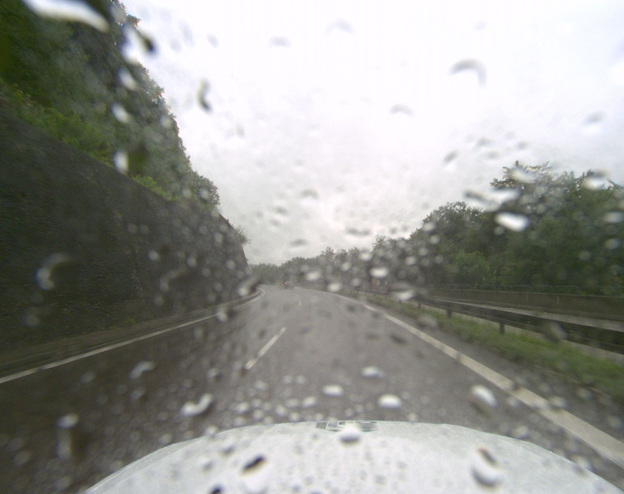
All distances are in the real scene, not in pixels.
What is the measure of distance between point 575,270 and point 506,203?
1798cm

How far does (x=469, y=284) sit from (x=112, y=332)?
29637 millimetres

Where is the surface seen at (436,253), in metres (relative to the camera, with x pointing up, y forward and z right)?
(-0.96, 48.33, 16.72)

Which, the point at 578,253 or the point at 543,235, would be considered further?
the point at 543,235

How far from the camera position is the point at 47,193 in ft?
38.1

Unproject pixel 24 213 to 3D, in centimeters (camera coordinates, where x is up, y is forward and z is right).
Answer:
(79, 1044, -737)

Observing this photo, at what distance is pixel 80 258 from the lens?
11947 mm

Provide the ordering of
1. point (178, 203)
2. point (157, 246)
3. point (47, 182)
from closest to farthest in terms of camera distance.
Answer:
point (47, 182)
point (157, 246)
point (178, 203)

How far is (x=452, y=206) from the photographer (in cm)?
6409

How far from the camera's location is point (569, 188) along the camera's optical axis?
36063mm

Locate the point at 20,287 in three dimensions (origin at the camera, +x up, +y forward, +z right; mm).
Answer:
(-991, 9350, -6786)

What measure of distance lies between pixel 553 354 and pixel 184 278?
17.6 metres

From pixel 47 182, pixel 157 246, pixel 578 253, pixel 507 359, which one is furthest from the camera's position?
pixel 578 253

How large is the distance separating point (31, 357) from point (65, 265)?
3.74 meters

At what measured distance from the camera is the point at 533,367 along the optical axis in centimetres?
573

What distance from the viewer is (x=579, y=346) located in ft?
19.8

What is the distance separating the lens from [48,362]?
776 cm

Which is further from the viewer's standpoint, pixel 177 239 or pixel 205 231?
pixel 205 231

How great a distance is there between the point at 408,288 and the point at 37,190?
38496 millimetres

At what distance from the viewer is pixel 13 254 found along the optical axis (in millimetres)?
9453

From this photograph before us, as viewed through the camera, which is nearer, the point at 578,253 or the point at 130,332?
the point at 130,332

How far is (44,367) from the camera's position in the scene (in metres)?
7.48

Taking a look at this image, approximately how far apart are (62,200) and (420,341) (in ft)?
37.3
